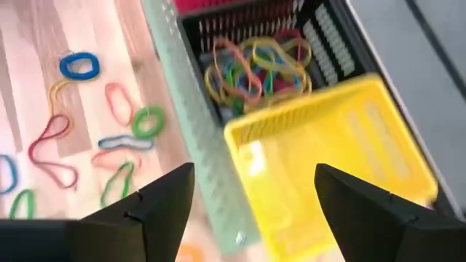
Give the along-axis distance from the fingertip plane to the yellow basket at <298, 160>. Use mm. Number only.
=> 125
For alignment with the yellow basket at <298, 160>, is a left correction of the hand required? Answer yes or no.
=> No
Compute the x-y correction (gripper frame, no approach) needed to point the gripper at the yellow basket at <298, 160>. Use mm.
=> right by 57, down by 58
